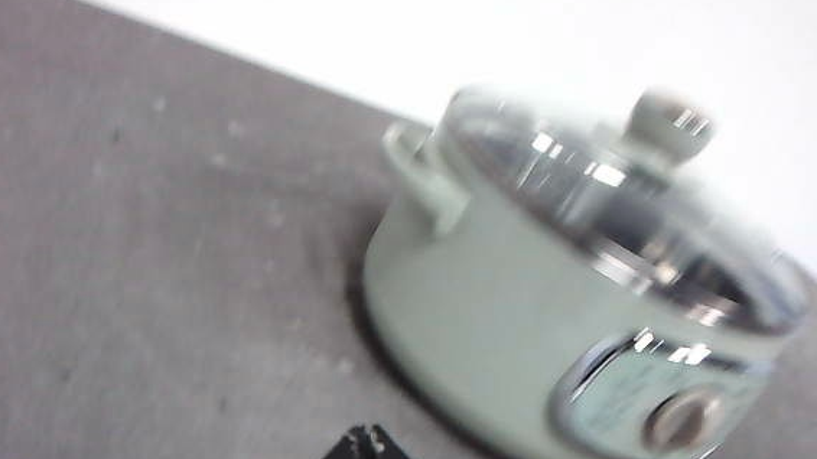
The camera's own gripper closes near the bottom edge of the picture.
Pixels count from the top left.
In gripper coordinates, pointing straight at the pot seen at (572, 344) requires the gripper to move down.
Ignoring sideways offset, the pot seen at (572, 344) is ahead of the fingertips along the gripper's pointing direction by 17.8 cm.
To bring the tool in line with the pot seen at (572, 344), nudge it right.
